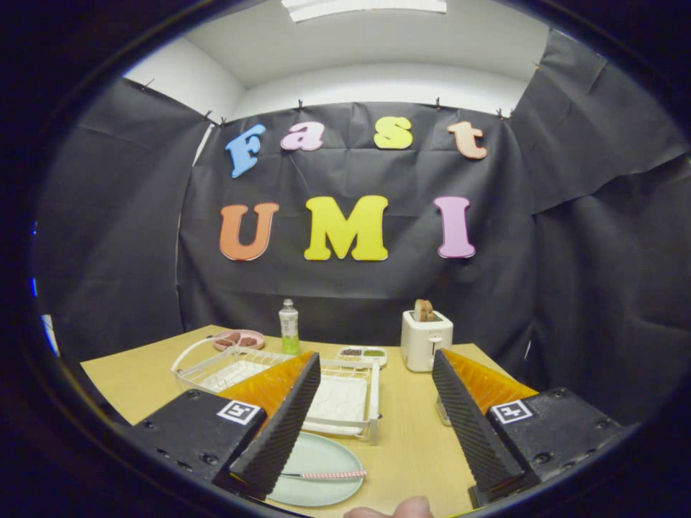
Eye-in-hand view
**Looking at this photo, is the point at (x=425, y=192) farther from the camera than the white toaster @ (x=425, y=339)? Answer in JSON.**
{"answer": true}

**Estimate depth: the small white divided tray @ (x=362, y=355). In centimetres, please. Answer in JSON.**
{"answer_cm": 67.7}

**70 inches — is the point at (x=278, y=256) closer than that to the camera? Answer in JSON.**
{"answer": true}

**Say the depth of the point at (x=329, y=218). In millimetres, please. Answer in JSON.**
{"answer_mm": 906}

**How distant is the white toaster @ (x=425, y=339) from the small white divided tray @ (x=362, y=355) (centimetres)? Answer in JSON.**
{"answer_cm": 23.2}

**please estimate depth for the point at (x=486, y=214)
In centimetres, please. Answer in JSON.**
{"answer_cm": 81.5}

